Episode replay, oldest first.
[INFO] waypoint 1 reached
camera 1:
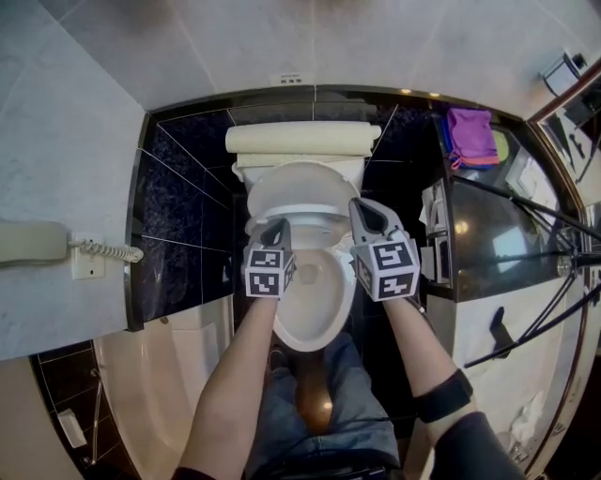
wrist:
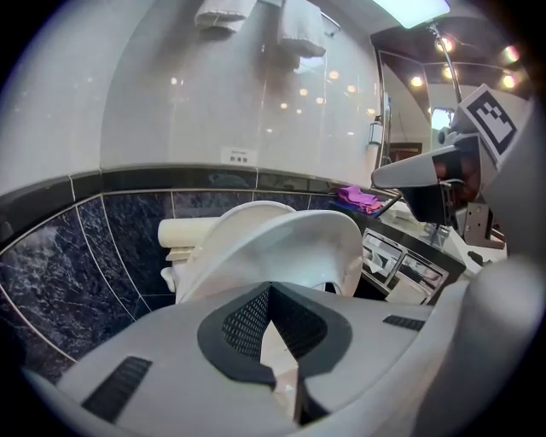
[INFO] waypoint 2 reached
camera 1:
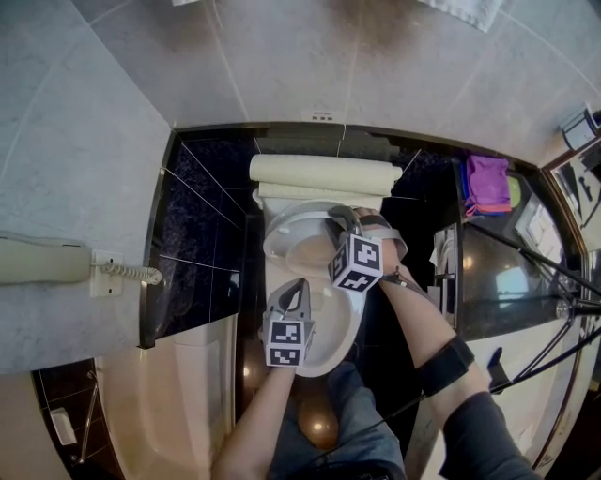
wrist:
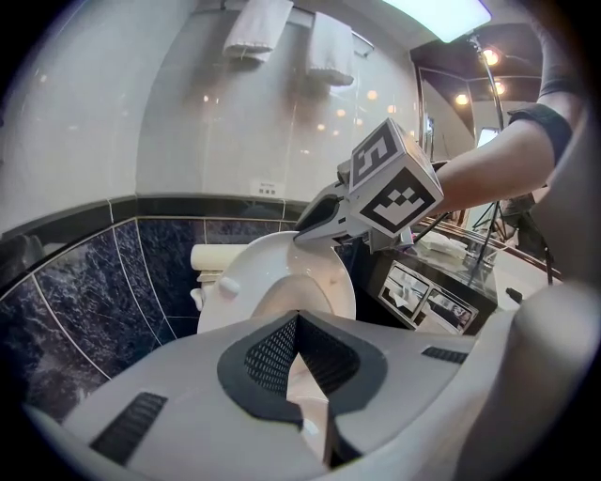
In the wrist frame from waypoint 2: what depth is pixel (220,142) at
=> 12.4 inches
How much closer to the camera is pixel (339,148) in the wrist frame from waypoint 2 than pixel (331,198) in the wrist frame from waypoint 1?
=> 4.2 inches
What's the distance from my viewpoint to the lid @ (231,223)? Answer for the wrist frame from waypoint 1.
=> 7.7 inches
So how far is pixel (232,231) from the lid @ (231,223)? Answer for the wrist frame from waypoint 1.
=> 0.6 inches
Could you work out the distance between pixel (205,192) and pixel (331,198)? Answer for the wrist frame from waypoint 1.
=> 19.6 inches
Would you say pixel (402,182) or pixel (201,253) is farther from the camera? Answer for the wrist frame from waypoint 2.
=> pixel (201,253)
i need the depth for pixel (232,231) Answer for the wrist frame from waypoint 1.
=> 7.9 inches
